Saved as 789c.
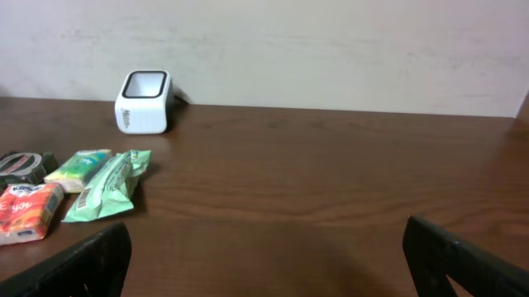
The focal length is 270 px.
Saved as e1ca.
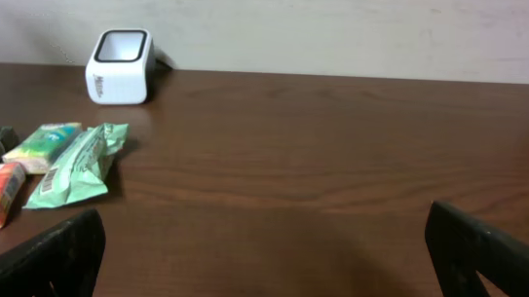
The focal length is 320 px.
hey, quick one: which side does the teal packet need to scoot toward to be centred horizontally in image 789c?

right

